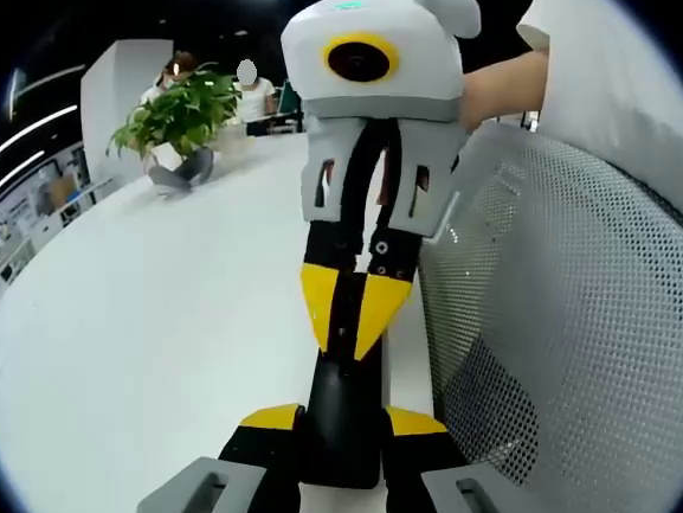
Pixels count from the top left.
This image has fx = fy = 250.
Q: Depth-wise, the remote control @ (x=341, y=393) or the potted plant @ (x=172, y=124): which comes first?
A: The remote control
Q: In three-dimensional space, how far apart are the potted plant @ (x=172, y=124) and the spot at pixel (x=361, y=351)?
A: 25.2 inches
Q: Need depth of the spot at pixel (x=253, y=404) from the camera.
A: 4.7 inches
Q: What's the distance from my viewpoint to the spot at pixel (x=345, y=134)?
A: 4.5 inches
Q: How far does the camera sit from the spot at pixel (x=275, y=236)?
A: 10.9 inches
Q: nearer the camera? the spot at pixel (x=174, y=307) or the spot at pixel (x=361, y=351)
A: The spot at pixel (x=361, y=351)
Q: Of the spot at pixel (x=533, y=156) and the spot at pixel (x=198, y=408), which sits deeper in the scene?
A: The spot at pixel (x=533, y=156)
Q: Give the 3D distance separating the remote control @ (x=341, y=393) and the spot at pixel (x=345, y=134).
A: 5.0 inches
